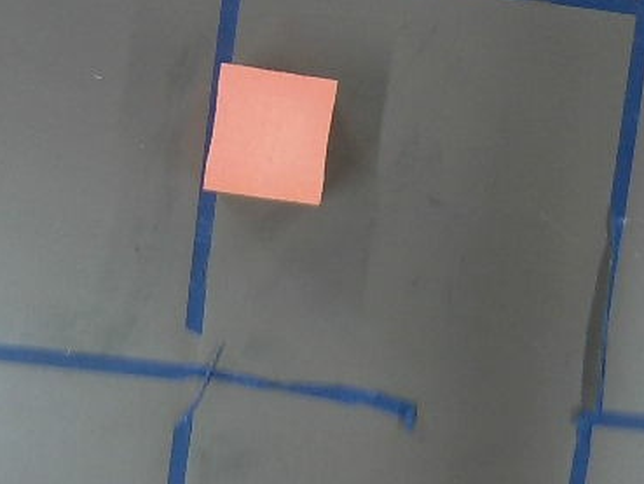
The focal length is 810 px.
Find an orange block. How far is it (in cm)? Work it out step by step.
Location: (267, 152)
Edges: (262, 196), (279, 71)
Size in pixels = √((279 - 262)² + (196 - 71)²) = 126 px
Physical size ≈ 6.2 cm
Depth = focal length · physical size / size in pixels = 810 · 6.2 / 126 = 39.9 cm
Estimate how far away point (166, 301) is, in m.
0.47
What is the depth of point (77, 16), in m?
0.45
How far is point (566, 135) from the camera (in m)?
0.47
